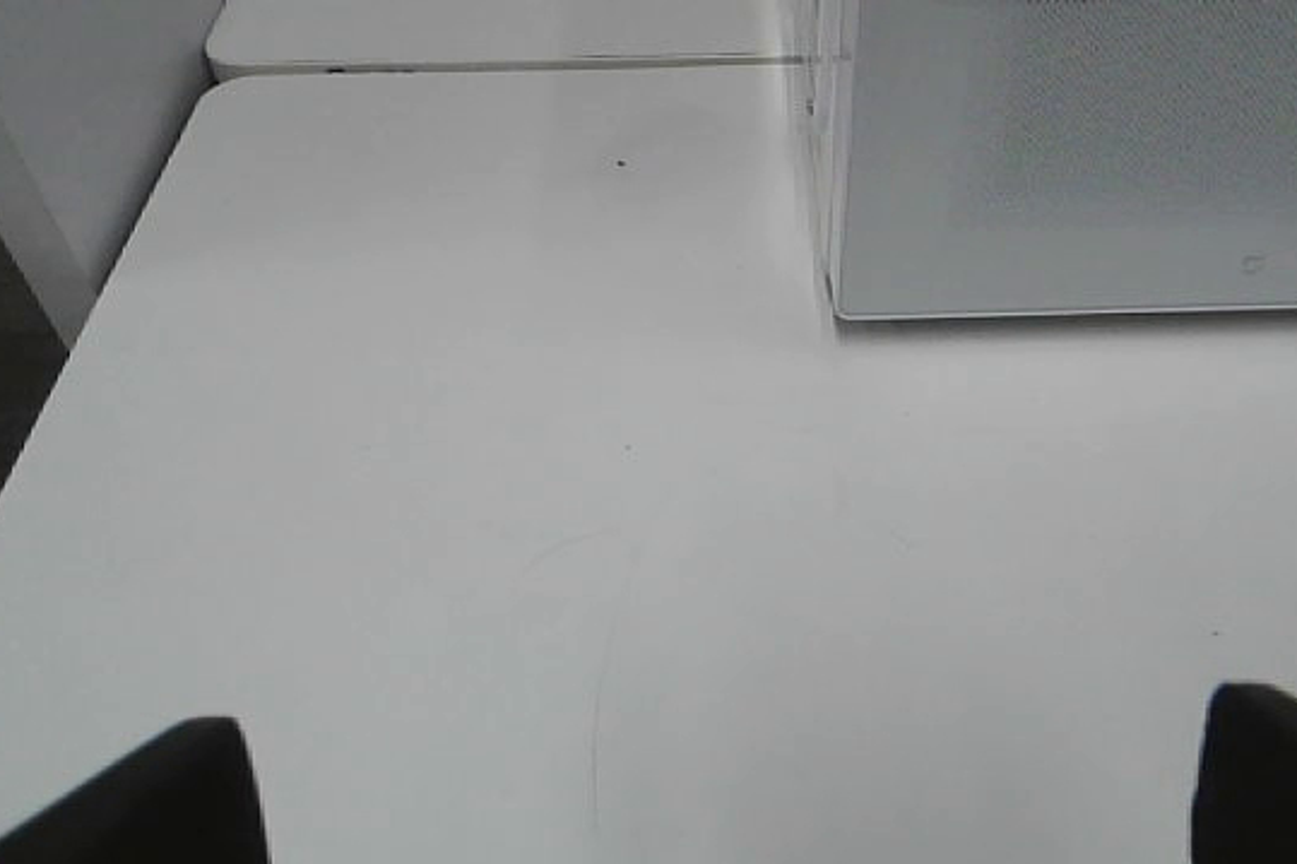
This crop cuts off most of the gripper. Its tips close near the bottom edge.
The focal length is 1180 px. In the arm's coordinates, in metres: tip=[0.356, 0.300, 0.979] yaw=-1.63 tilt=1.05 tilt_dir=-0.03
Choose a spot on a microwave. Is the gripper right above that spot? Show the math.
Microwave: pixel (1170, 143)
Where the gripper would land: below the image
Offset right in the image ≈ 0.165 m
Offset up in the image ≈ 0.354 m
Image right, in the arm's axes = (cos(yaw), sin(yaw)) = (cos(-1.63), sin(-1.63)) = (-0.059, -0.998)
Image up, in the arm's axes = (-sin(yaw), cos(yaw)) = (0.998, -0.059)
Move = offset right × image right + offset up × image up = 0.165 × (-0.059, -0.998) + 0.354 × (0.998, -0.059) = (0.344, -0.186) m
New position = tip + move = (0.356, 0.300) + (0.344, -0.186) = (0.700, 0.114) m
Distance to move = √(0.344² + (-0.186)²) = 0.391 m
Lined up (within 0.02 m)? 0.391 ≥ 0.02, so no
